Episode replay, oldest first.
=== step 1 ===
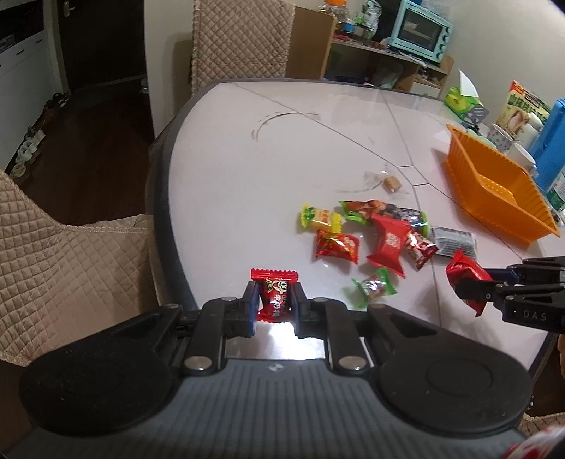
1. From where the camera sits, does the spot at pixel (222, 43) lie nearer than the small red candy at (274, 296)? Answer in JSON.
{"answer": false}
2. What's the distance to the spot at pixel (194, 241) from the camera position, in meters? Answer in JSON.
{"answer_m": 0.253}
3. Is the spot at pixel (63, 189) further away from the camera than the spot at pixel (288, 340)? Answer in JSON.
{"answer": true}
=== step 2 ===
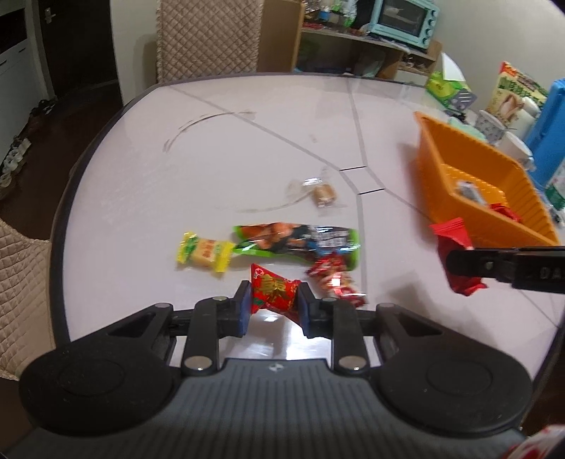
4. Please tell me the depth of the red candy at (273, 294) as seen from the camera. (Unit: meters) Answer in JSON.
{"answer_m": 0.143}
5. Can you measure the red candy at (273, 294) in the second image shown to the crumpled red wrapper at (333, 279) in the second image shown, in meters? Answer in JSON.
{"answer_m": 0.084}
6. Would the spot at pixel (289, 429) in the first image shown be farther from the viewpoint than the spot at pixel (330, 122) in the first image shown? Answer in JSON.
{"answer": false}
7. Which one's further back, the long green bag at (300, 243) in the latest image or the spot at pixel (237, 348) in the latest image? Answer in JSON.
{"answer": "long green bag at (300, 243) in the latest image"}
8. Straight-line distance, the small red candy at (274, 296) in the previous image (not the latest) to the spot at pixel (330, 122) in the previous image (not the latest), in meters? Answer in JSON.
{"answer_m": 0.391}
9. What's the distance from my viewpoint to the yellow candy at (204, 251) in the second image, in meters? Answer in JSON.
{"answer_m": 0.219}
